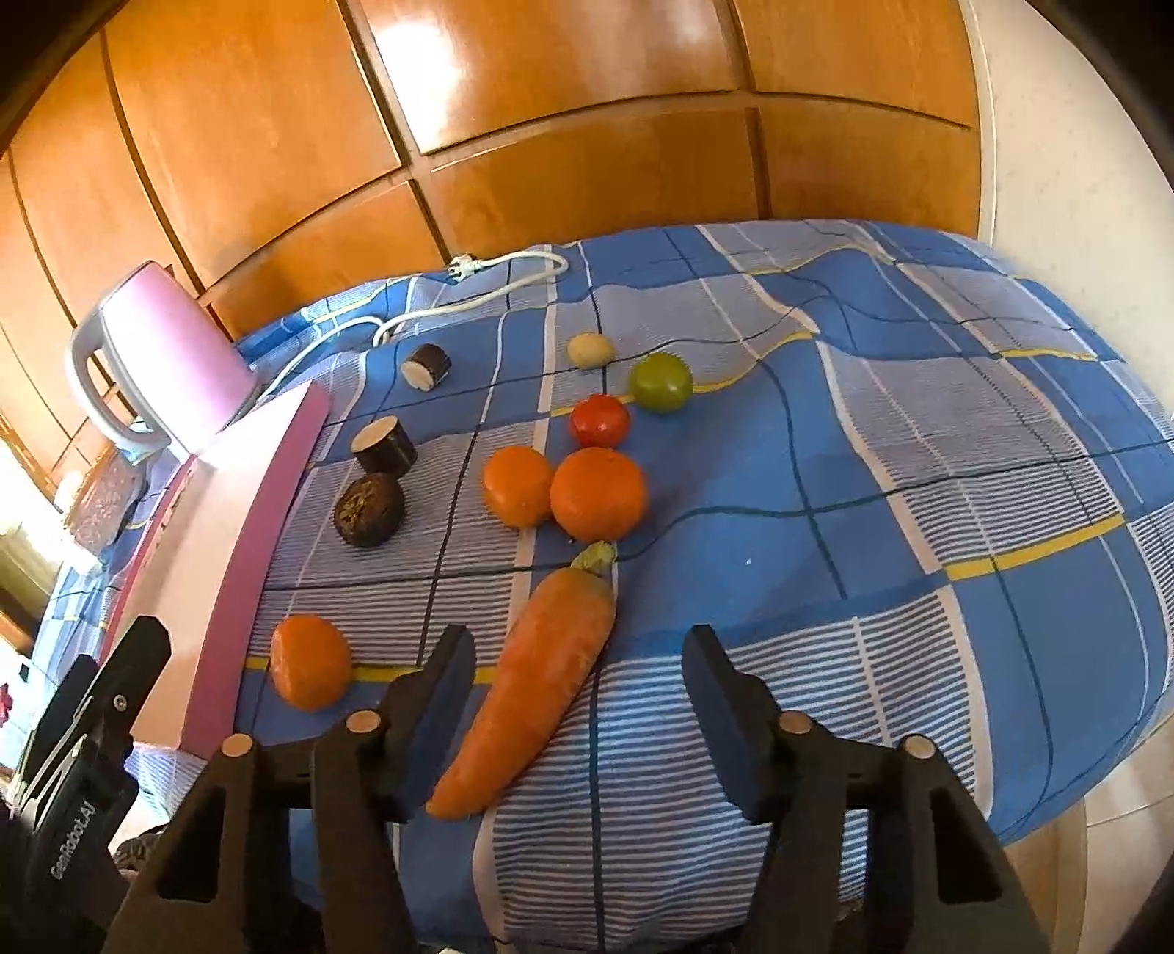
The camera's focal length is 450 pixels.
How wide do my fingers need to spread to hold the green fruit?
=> Approx. 3.3 cm.
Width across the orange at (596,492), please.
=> Approx. 3.8 cm.
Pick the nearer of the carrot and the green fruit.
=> The carrot.
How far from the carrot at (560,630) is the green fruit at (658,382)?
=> Approx. 13.7 cm.
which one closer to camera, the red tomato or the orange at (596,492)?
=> The orange.
